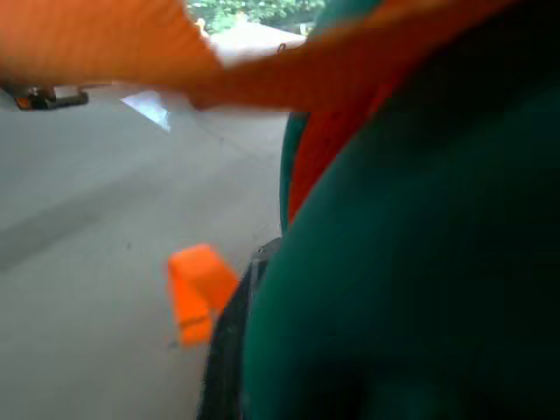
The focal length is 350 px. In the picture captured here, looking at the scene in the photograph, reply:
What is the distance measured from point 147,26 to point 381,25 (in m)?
0.040

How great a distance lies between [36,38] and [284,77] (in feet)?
0.205

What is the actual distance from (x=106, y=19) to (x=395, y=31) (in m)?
0.065

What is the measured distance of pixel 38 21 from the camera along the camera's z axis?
0.080 m

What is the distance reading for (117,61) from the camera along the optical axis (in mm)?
78

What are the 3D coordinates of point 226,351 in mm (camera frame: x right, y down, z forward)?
(-10, 28, 68)

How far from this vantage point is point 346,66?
6.5 cm

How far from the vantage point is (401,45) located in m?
0.061

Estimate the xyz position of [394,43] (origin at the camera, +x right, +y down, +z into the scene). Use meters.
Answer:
(0.021, -0.030, 0.061)

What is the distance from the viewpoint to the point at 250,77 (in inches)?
2.43

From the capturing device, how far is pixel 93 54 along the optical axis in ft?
0.259

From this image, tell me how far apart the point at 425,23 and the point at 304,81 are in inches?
0.90

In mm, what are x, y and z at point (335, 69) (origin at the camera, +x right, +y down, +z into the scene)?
(11, -27, 66)

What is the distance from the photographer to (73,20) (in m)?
0.079

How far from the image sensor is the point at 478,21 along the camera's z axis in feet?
0.193

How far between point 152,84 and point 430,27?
0.161 feet

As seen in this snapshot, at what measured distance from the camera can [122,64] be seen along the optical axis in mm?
65
